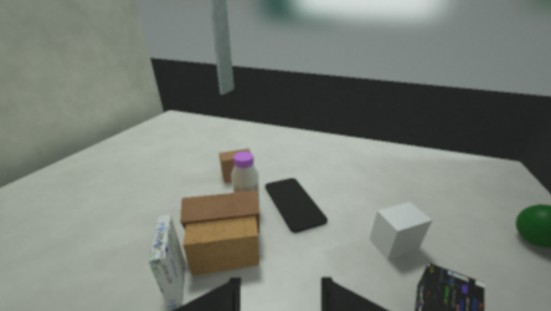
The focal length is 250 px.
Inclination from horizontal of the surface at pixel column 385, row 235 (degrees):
90
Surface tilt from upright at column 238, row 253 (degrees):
0
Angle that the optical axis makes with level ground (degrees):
28
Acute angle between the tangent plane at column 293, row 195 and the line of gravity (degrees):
90
